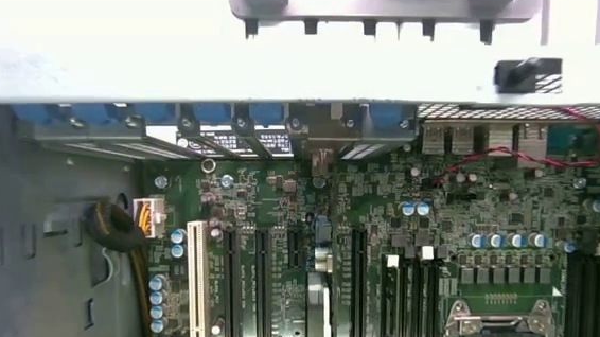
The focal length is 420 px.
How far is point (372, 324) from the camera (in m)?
0.27
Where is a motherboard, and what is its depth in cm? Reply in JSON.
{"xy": [434, 247], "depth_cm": 25.8}
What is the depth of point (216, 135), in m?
0.17
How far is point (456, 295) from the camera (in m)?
0.27
